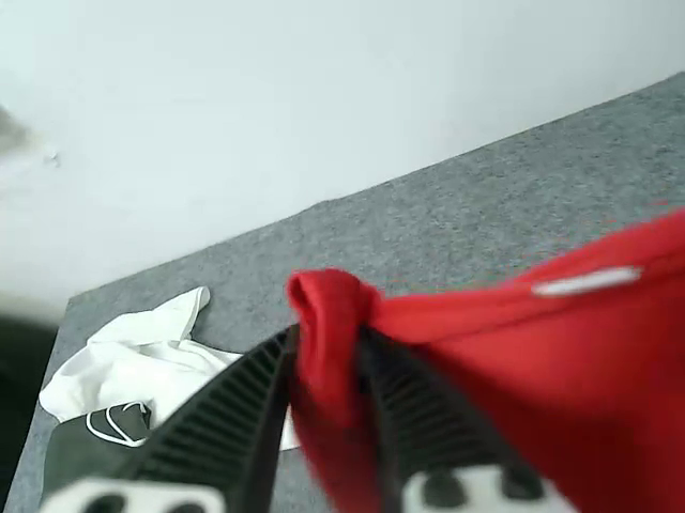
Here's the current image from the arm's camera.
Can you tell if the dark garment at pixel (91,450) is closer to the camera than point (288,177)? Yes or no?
yes
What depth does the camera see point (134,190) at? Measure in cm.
55.0
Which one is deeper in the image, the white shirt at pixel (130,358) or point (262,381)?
white shirt at pixel (130,358)
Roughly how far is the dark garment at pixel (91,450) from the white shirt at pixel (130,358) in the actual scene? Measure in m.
0.093
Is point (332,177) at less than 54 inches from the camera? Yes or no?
yes
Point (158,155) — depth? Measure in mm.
515
